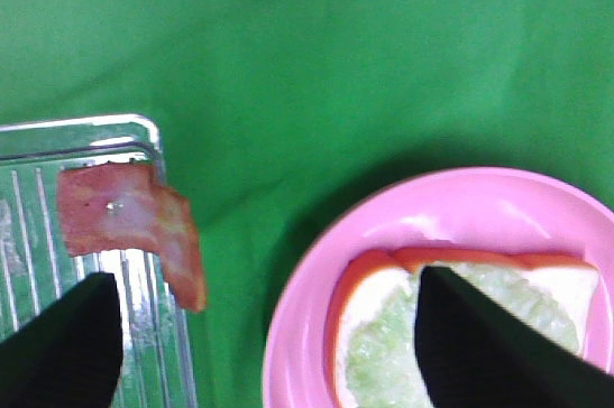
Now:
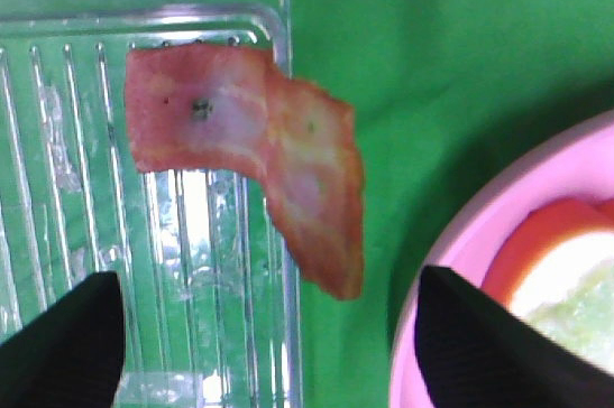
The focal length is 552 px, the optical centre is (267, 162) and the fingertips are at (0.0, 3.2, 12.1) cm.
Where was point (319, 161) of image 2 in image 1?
[177, 232]
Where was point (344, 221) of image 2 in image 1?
[191, 264]
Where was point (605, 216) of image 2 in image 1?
[394, 259]
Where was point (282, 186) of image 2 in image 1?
[164, 251]
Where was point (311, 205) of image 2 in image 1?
[177, 259]
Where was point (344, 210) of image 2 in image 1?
[190, 257]
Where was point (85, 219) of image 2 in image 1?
[30, 295]
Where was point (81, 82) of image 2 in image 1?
[24, 195]
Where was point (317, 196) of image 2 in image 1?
[178, 252]
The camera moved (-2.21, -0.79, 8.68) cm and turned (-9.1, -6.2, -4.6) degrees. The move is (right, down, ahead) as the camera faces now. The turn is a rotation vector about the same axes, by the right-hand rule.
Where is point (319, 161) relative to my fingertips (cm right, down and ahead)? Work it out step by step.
Match in image 1: (177, 232)
Lens distortion: small
Without the rotation = (177, 232) rotated by (9.1, 6.2, 4.6) degrees = (236, 139)
Shift in x = 236 - 319 = -83 px
Pixels from centre = 236 - 267 = -31 px
Depth = (focal length * move right - pixels from centre * move ahead) / shift = (552 * (-2.21) - (-31) * 8.68) / (-83) = (-1219.92 - (-269.08)) / (-83) = -950.84 / (-83) = 11.5 cm
Right of the camera = (x - centre x) * depth / focal length = (319 - 267) * 11.5 / 552 = 1.1 cm
Down from the camera = (y - centre y) * depth / focal length = (161 - 162) * 11.5 / 552 = 0.0 cm
From the fingertips = (right, down, depth) - fingertips = (1.1, 0.0, 11.5) - (0.0, 3.2, 12.1) = (1.1, -3.2, -0.6) cm
Between the fingers? no
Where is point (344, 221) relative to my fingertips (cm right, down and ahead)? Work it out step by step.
Match in image 1: (191, 264)
Lens distortion: small
Without the rotation = (191, 264) rotated by (9.1, 6.2, 4.6) degrees = (248, 171)
Shift in x = 248 - 344 = -96 px
Pixels from centre = 248 - 267 = -19 px
Depth = (focal length * move right - pixels from centre * move ahead) / shift = (552 * (-2.21) - (-19) * 8.68) / (-96) = (-1219.92 - (-164.92)) / (-96) = -1055 / (-96) = 11.0 cm
Right of the camera = (x - centre x) * depth / focal length = (344 - 267) * 11.0 / 552 = 1.5 cm
Down from the camera = (y - centre y) * depth / focal length = (221 - 162) * 11.0 / 552 = 1.2 cm
From the fingertips = (right, down, depth) - fingertips = (1.5, 1.2, 11.0) - (0.0, 3.2, 12.1) = (1.5, -2.0, -1.1) cm
Between the fingers? no
